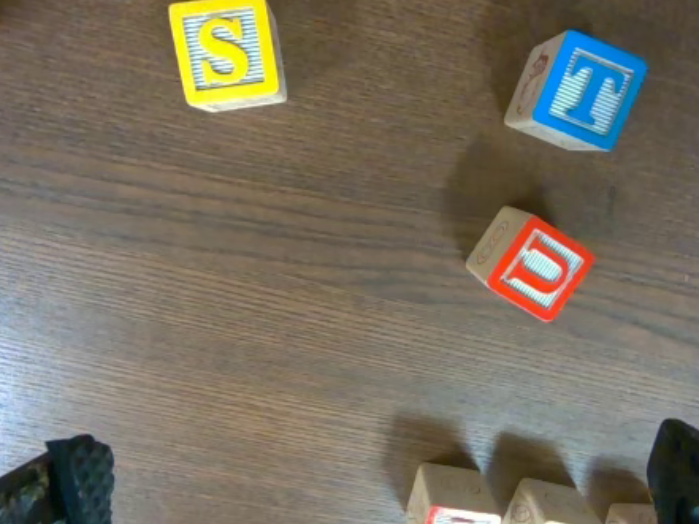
Input: Is the cube @ (222, 26) lost if only the right half of the frame is kept?
Output: yes
Input: If my eyes are on the cube @ (222, 26) and I'm where the camera is, should I glance left or right to spot the block @ (580, 81)?
Output: right
Input: From the camera's view, which way, right or left, would the gripper need to slide to meet the block @ (580, 81)?
Output: right
